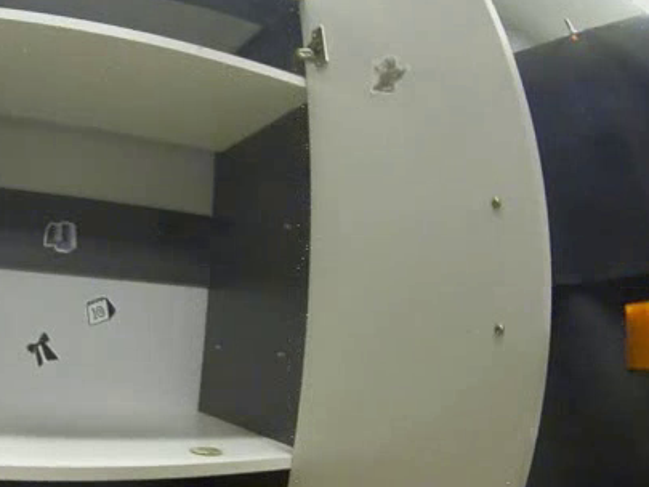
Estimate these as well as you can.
the point at (138,13) distance from viewpoint:
588 mm
the point at (423,258) distance from viewpoint:
403 mm
the point at (540,317) distance from viewpoint:
313 mm
the point at (101,463) distance from viewpoint:
340 mm
the point at (26,36) distance from viewpoint:
385 mm
